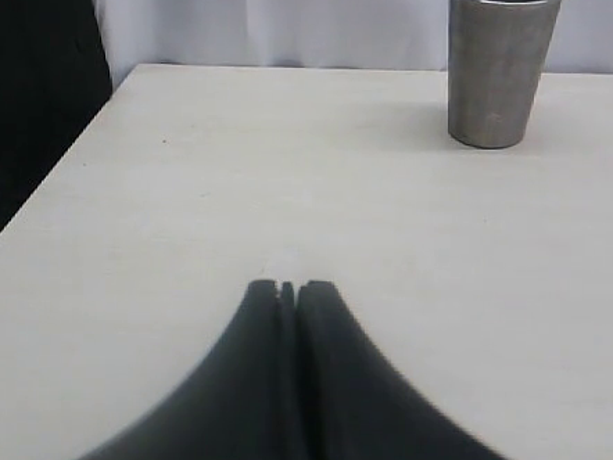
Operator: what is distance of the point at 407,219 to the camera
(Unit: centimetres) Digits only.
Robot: 46.7
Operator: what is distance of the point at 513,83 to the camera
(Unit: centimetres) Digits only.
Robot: 48.5
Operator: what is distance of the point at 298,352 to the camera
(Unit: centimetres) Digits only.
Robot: 10.2
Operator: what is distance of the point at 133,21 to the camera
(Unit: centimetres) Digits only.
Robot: 64.6
